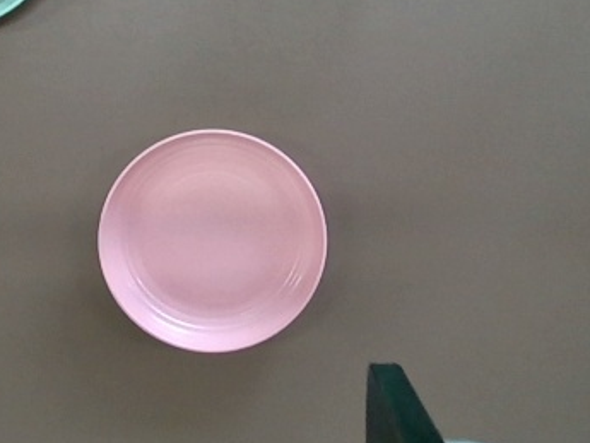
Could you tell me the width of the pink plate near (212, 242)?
19.6 cm

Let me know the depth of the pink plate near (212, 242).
59.7 cm

